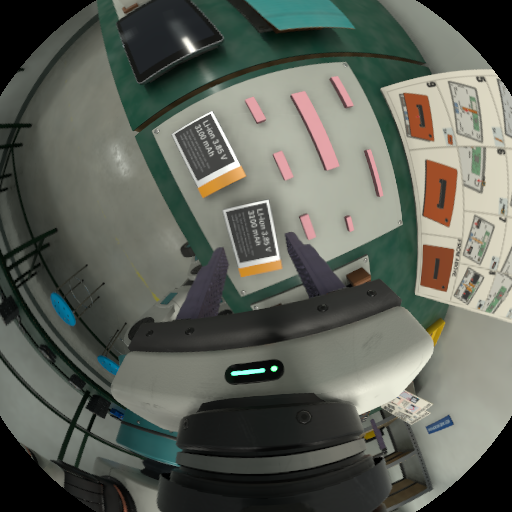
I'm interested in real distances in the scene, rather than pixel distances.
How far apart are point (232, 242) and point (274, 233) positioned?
54 millimetres

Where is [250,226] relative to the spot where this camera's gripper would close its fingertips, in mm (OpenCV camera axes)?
(-7, -28, 12)

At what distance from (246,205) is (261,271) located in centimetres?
9.0

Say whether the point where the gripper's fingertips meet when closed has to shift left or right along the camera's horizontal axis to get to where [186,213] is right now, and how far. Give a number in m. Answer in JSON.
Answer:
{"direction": "left", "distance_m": 0.094}

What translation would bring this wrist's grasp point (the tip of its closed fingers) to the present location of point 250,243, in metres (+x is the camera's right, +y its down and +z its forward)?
(-0.007, -0.008, 0.021)

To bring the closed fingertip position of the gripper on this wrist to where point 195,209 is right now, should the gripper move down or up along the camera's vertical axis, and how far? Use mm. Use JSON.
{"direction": "up", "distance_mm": 53}

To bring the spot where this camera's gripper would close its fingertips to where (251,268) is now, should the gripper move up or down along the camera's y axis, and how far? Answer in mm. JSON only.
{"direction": "down", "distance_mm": 24}

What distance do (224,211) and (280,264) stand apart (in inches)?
3.96

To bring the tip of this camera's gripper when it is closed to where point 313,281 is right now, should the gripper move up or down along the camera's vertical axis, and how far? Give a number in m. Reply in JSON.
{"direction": "down", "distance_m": 0.023}

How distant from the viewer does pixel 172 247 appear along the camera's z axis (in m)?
1.113

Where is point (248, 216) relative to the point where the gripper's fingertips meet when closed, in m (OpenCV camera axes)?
(-0.009, -0.040, 0.007)

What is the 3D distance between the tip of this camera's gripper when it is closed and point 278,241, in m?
0.048

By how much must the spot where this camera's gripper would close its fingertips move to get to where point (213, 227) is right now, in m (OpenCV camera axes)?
(-0.056, -0.030, 0.025)

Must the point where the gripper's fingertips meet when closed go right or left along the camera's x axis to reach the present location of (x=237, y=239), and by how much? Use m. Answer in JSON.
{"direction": "left", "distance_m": 0.023}

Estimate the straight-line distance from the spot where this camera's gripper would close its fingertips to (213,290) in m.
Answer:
0.085

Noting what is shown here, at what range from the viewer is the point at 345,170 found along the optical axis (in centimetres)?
20.5

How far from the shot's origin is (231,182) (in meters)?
0.198

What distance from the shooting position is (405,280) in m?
0.289

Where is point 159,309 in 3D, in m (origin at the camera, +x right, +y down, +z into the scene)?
(-0.297, 0.164, 0.489)

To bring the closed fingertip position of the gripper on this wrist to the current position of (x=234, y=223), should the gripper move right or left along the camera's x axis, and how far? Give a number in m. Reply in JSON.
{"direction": "left", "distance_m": 0.026}
